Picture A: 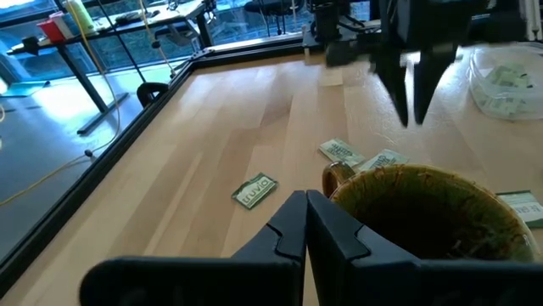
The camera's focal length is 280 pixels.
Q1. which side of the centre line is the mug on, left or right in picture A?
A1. right

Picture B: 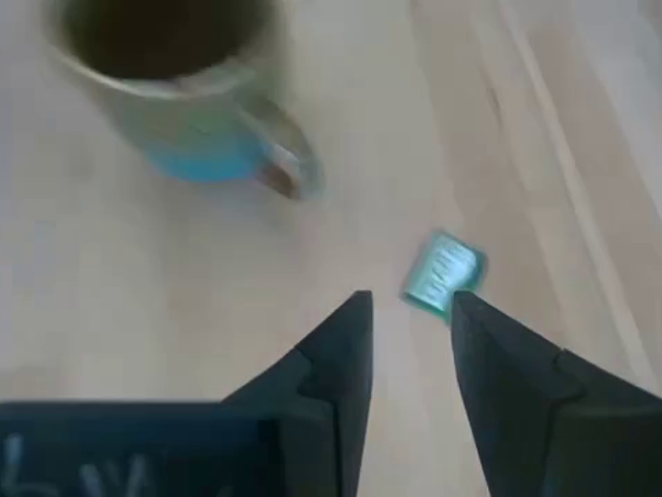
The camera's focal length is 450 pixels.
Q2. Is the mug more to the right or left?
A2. left

